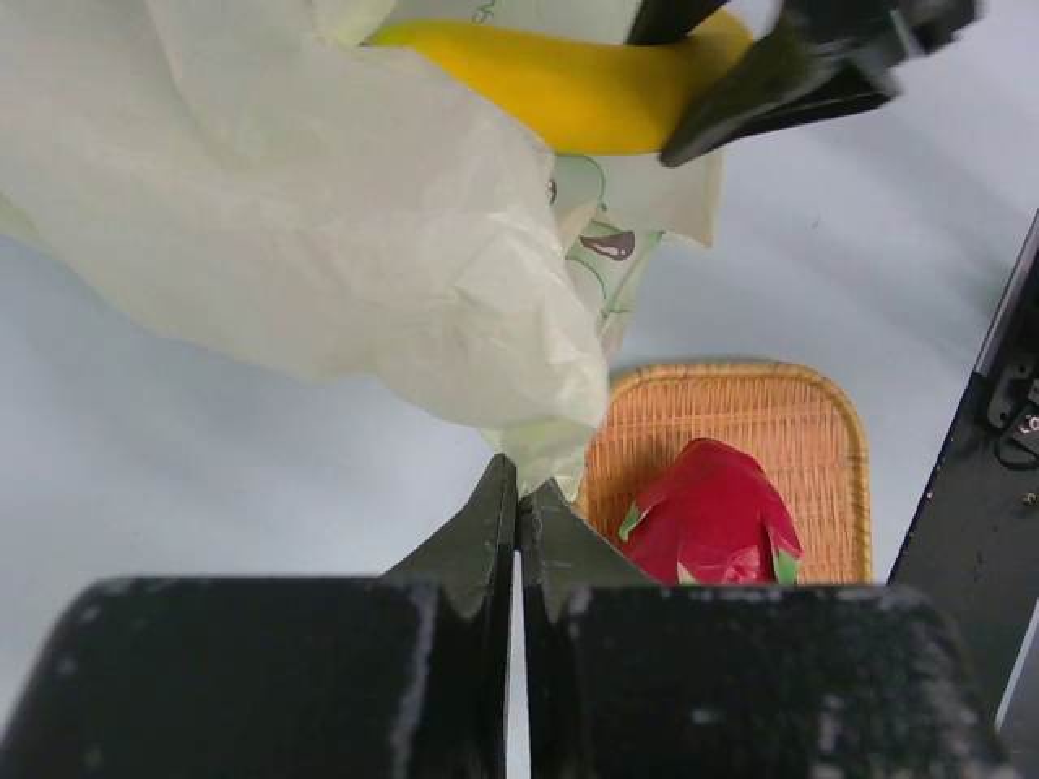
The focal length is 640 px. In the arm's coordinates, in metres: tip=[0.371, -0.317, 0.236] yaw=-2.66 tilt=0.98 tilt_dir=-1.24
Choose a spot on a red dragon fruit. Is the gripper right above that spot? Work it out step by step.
Red dragon fruit: at (711, 523)
Spot straight below the gripper: (436, 457)
Offset right in the image ≈ 0.127 m
Offset up in the image ≈ -0.033 m
Image right, in the arm's axes = (cos(yaw), sin(yaw)) = (cos(-2.66), sin(-2.66)) = (-0.886, -0.463)
Image up, in the arm's axes = (-sin(yaw), cos(yaw)) = (0.463, -0.886)
Move = offset right * image right + offset up * image up = 0.127 * (-0.886, -0.463) + (-0.033) * (0.463, -0.886) = (-0.128, -0.030) m
Goal = tip + move = (0.371, -0.317) + (-0.128, -0.030) = (0.243, -0.347) m
Length of the move = sqrt((-0.128)^2 + (-0.030)^2) = 0.131 m
Lined up (within 0.02 m)? 0.131 >= 0.02, so no
